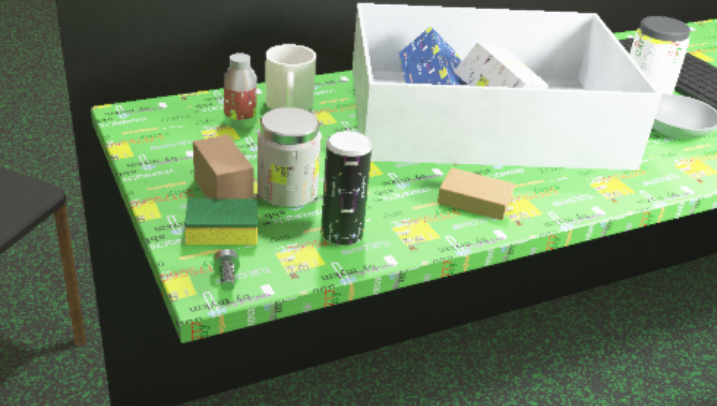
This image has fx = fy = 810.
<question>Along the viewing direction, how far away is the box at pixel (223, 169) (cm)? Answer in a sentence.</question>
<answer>The camera is 99.9 centimeters from the box at pixel (223, 169).</answer>
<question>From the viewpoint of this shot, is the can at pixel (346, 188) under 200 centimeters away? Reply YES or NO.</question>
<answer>YES</answer>
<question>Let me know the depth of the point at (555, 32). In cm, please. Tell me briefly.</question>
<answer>138.2 centimeters.</answer>
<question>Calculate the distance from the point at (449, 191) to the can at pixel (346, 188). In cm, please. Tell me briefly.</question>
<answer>approx 18.5 centimeters</answer>
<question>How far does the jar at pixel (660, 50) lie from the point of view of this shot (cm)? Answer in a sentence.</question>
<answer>It's 131.7 centimeters away.</answer>
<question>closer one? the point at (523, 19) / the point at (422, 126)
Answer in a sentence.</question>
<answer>It looks like the point at (422, 126) is nearer.</answer>
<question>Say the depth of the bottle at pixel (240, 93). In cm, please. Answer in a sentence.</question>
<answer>The depth is 117.3 centimeters.</answer>
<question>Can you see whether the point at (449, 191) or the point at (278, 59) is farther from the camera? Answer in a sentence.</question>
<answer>The point at (278, 59) is further away.</answer>
